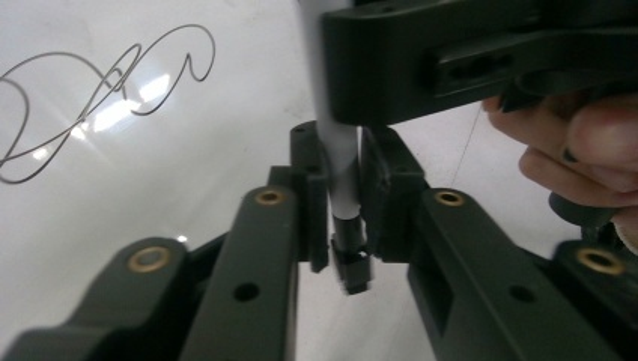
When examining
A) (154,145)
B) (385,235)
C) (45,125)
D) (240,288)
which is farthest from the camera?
(154,145)

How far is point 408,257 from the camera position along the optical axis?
3.67 inches

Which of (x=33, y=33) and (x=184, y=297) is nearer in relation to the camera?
(x=184, y=297)

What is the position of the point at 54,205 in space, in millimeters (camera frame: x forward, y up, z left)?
(131, -10, 107)

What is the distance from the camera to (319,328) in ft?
0.624

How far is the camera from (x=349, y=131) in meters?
0.097

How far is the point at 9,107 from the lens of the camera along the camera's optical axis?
0.127 m

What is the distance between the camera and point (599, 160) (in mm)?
95

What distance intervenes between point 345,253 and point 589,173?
0.314ft

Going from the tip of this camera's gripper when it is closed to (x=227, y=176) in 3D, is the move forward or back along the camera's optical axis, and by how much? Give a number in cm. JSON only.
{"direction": "forward", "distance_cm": 7.9}

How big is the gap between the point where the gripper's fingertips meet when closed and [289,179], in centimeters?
1.9

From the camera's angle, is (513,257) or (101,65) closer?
(513,257)

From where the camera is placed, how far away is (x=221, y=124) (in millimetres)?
190

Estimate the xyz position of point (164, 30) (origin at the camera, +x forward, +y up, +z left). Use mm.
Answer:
(176, 81, 84)

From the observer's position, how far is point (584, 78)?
8.4cm

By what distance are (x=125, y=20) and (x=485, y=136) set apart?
1.077 feet

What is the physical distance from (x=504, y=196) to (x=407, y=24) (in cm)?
26.7

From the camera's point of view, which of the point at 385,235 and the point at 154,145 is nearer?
the point at 385,235

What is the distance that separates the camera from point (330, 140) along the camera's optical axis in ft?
0.320

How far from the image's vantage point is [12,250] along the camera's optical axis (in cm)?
12.0

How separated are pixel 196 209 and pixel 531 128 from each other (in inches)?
6.22

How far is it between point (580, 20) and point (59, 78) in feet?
0.603

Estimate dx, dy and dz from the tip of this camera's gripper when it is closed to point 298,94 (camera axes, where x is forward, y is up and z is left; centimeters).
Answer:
(13.0, 5.8, 2.0)

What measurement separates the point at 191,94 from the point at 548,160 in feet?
0.575

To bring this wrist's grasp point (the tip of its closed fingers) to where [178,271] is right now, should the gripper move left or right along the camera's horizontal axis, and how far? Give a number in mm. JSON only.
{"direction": "left", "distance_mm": 31}

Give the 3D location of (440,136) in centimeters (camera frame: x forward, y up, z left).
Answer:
(32.9, 4.5, -12.2)

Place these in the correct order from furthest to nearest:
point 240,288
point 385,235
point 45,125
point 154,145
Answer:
1. point 154,145
2. point 45,125
3. point 385,235
4. point 240,288
